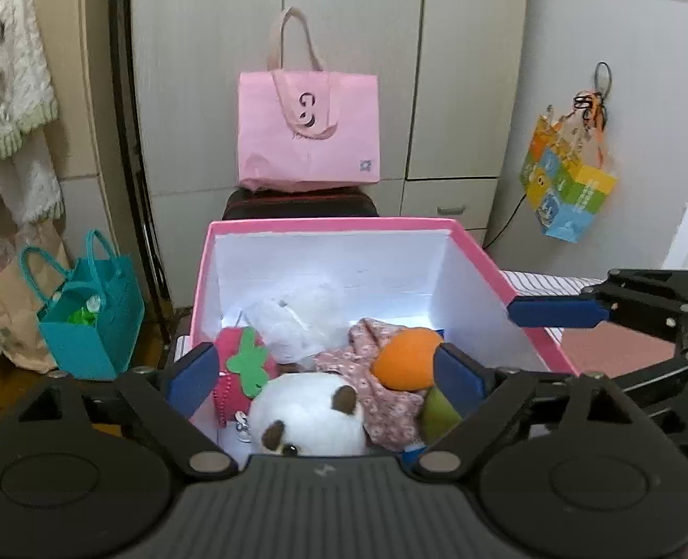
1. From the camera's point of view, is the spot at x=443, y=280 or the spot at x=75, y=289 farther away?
the spot at x=75, y=289
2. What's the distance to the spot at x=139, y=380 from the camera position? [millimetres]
about 84 millimeters
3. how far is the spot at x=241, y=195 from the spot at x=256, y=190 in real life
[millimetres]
about 48 millimeters
